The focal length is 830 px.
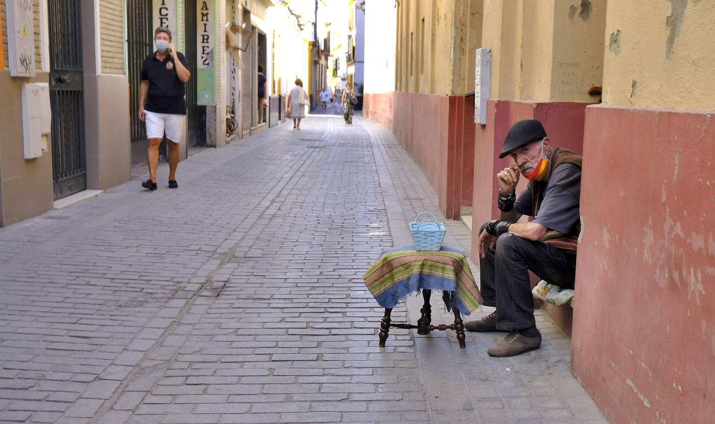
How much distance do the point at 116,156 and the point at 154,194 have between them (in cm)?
107

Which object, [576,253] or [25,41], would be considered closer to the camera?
[576,253]

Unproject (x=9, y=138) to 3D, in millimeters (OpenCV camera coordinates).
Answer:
(-3343, -703, 7996)

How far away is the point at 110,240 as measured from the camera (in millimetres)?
7594

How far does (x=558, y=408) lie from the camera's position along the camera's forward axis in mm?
3955

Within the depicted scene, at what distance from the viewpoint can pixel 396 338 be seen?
5074 millimetres

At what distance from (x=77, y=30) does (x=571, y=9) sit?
22.8 ft

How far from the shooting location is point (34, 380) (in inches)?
166

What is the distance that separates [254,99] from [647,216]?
22.4 metres

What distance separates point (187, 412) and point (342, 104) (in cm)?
4054

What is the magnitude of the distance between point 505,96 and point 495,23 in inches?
24.5

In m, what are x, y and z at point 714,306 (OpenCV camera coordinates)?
(1.16, 0.31, 2.70)

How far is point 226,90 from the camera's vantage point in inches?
813

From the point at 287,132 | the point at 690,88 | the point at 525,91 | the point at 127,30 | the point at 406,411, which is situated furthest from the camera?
the point at 287,132

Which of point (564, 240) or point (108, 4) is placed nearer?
point (564, 240)

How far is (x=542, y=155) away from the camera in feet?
15.4

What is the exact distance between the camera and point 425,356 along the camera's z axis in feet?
15.5

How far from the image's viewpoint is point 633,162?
348cm

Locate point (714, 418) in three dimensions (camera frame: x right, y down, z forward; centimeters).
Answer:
(116, 67, 269)

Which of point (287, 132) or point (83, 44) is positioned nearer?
point (83, 44)

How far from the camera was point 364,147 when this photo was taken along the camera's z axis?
2081 cm

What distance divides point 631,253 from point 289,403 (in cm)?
173

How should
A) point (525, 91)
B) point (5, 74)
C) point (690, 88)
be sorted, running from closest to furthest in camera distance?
point (690, 88), point (525, 91), point (5, 74)
